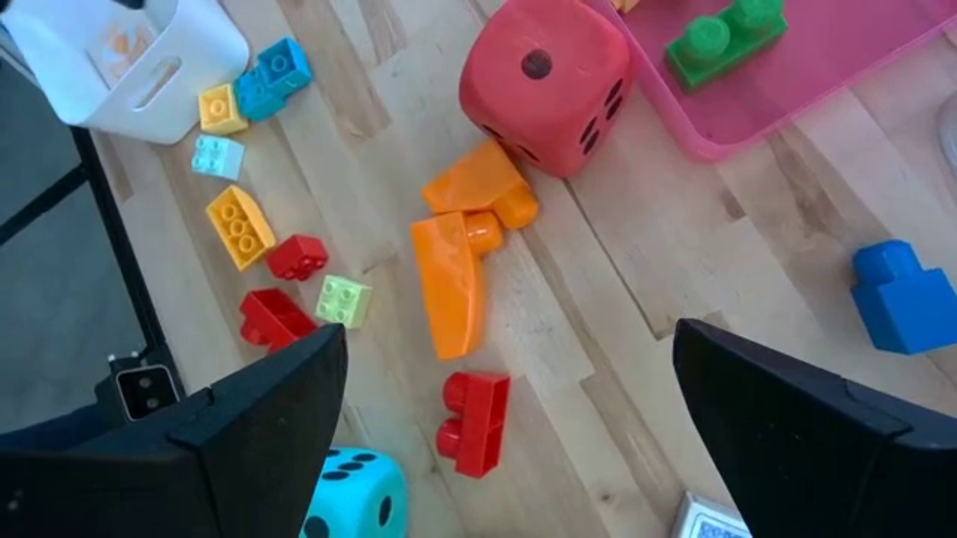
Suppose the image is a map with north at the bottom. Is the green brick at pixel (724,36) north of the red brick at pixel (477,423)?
no
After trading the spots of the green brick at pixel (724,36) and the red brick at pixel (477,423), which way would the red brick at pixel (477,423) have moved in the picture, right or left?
right
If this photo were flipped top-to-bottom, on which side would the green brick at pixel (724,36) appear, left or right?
right
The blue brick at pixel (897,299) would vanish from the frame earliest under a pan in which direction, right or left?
left
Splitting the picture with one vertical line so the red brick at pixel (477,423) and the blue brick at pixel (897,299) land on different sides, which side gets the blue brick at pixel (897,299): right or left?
right
